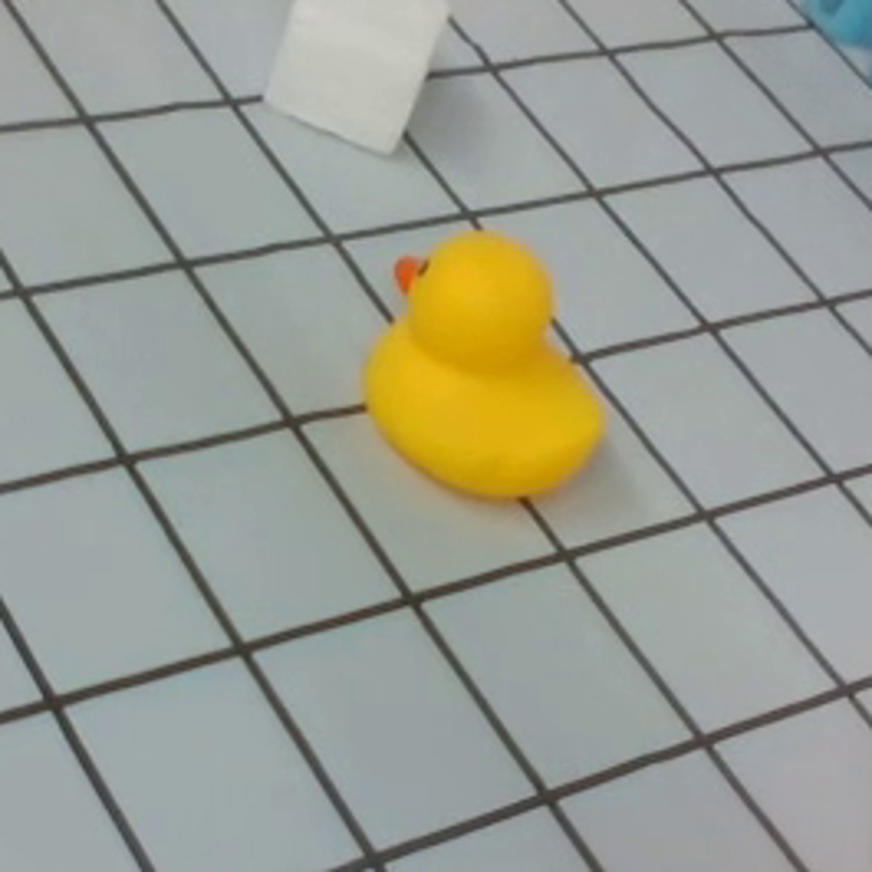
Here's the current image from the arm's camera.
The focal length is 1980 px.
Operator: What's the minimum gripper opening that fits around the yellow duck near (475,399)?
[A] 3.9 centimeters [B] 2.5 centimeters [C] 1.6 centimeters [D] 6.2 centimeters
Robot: [A] 3.9 centimeters
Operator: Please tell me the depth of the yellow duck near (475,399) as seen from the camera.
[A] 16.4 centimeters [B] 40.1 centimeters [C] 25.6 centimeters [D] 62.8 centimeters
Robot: [B] 40.1 centimeters
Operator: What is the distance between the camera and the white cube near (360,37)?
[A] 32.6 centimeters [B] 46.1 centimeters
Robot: [B] 46.1 centimeters
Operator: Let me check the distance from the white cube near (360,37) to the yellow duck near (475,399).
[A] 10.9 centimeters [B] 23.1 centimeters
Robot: [A] 10.9 centimeters
